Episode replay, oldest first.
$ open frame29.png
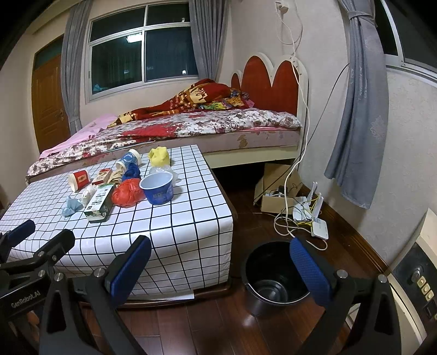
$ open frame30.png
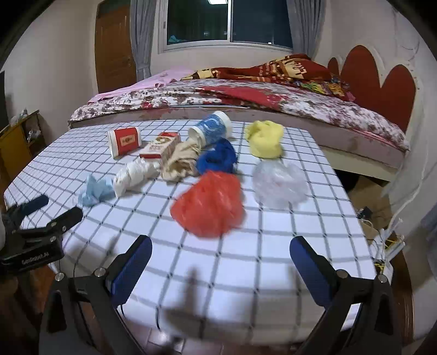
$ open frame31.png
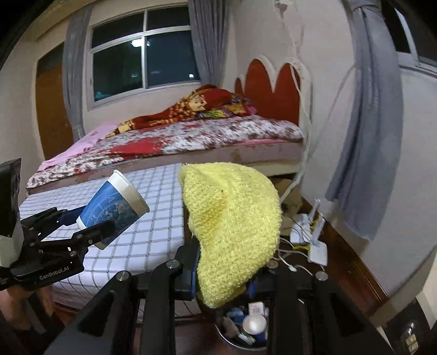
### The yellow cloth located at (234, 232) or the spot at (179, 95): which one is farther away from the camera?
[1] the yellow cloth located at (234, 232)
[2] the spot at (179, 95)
2

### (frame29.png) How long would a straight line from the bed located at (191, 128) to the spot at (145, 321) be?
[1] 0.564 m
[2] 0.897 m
2

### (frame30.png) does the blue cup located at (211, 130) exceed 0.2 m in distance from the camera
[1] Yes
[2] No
1

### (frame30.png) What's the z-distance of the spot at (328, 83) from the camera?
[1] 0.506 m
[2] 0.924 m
2

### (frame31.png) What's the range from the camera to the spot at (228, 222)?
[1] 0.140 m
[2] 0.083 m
2

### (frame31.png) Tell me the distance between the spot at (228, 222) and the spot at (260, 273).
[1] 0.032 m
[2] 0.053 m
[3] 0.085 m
1

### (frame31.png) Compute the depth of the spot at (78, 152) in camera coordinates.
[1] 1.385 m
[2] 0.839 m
2

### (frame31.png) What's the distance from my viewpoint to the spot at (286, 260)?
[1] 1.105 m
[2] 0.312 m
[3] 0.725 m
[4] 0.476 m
3

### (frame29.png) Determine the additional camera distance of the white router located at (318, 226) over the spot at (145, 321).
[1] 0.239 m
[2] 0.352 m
2

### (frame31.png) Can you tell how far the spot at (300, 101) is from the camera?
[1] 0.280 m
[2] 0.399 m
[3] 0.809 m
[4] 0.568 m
3

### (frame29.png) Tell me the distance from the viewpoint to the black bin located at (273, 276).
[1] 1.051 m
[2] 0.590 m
2

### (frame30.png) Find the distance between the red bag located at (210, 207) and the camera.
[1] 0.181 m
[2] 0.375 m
1

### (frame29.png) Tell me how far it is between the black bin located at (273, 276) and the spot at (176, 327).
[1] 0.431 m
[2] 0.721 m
1

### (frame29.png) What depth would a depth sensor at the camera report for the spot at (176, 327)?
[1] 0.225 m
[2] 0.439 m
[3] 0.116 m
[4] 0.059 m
2

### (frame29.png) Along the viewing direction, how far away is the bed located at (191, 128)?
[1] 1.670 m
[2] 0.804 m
2

